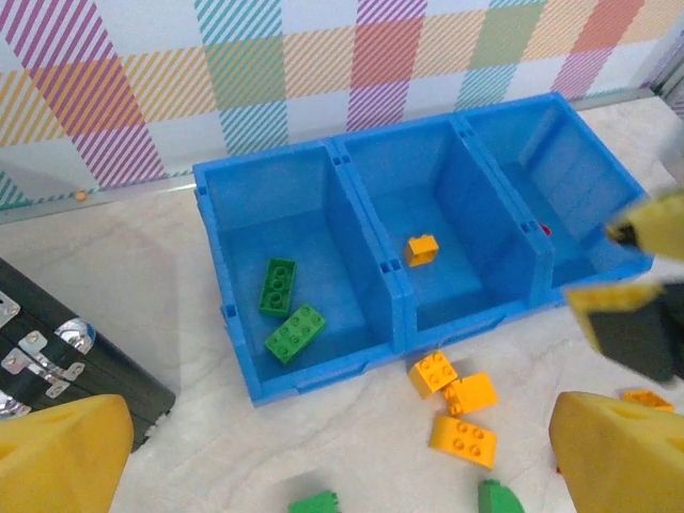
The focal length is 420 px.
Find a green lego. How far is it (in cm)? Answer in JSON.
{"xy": [305, 325], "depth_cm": 44.7}
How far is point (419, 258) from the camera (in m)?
0.504
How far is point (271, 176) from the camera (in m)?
0.466
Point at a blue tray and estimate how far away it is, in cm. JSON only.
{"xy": [473, 179], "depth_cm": 47.3}
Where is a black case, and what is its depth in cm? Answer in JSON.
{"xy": [56, 360], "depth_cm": 22.9}
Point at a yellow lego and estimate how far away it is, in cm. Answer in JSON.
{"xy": [454, 437], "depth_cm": 40.3}
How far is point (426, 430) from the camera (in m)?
0.423
